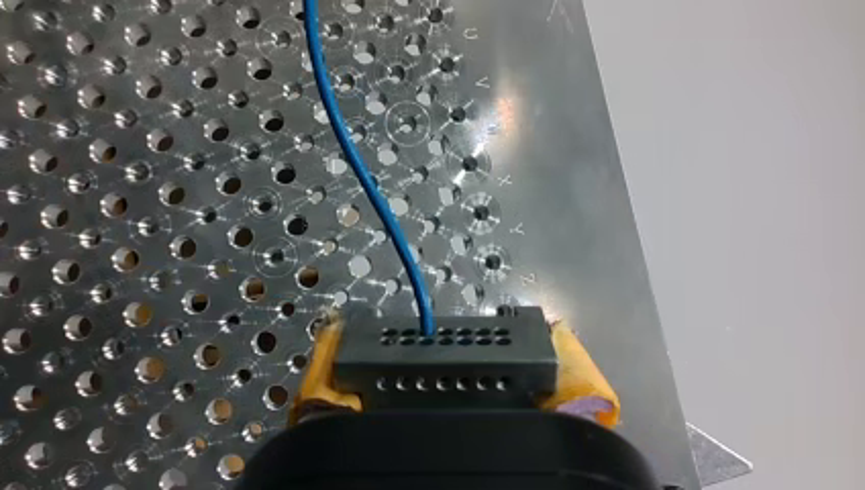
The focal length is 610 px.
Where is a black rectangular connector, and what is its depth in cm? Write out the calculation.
Location: (482, 366)
Edges: (334, 366), (554, 355)
Apparent size = √((554 - 334)² + (366 - 355)²) = 220 px
Physical size ≈ 3.9 cm
Distance from the camera = focal length × physical size / apparent size = 610 × 3.9 / 220 = 10.8 cm
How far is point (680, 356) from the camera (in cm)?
25.8
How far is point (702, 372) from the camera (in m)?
0.26
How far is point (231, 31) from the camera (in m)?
0.23
